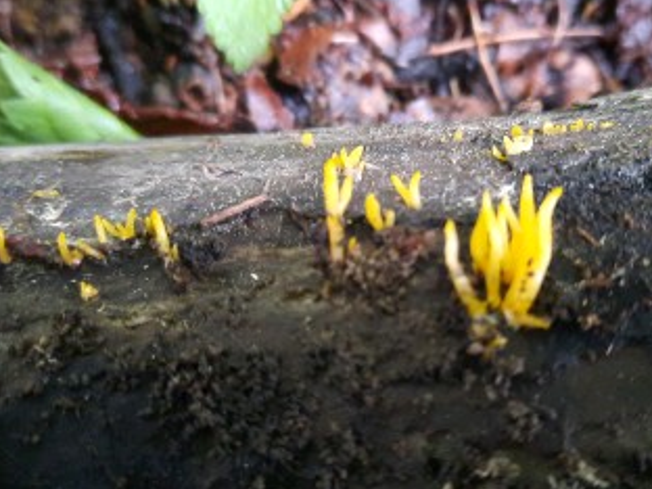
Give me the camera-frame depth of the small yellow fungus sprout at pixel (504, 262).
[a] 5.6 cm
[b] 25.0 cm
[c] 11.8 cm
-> c
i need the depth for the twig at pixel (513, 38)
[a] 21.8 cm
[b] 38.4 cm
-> a
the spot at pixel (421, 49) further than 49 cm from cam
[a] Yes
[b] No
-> b
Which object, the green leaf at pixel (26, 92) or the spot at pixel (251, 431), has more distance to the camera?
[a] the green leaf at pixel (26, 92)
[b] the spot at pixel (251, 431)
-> a
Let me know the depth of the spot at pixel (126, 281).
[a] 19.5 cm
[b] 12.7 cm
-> b
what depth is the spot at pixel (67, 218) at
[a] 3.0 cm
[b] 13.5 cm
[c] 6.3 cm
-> b
